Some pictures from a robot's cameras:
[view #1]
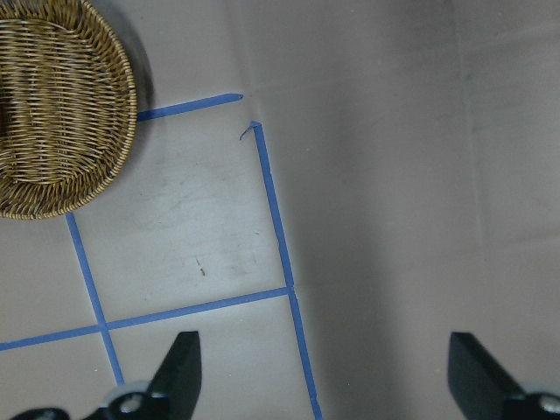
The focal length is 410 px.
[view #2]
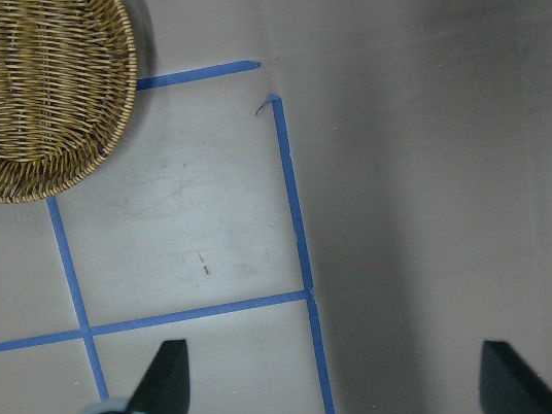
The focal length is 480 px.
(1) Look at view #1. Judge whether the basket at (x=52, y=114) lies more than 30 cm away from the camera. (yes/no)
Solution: Yes
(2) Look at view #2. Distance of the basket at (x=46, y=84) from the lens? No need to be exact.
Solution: I'd estimate 45 cm.
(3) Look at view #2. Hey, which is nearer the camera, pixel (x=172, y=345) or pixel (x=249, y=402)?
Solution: The closer one is pixel (x=172, y=345).
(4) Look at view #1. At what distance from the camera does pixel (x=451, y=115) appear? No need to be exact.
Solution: 46 cm or so.
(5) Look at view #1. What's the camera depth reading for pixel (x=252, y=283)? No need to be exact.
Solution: 50 cm or so.
